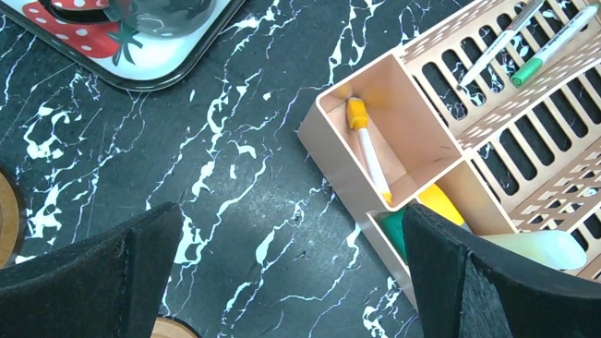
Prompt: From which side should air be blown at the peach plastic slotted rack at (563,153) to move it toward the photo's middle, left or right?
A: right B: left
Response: A

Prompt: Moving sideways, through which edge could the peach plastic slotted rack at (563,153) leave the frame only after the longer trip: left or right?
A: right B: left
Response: B

